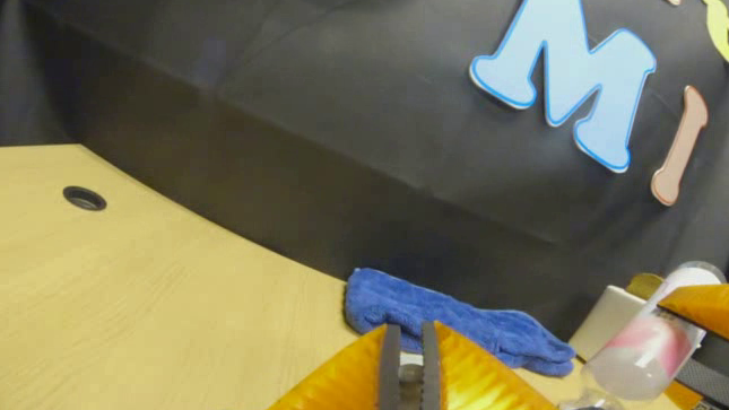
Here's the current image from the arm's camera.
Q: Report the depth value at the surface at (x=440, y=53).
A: 48.0 centimetres.
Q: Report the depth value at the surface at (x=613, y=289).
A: 53.7 centimetres.
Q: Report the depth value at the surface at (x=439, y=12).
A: 46.8 centimetres.
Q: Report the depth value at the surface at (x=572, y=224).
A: 55.6 centimetres.
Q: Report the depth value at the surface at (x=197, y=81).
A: 45.2 centimetres.
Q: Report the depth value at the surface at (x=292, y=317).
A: 35.7 centimetres.
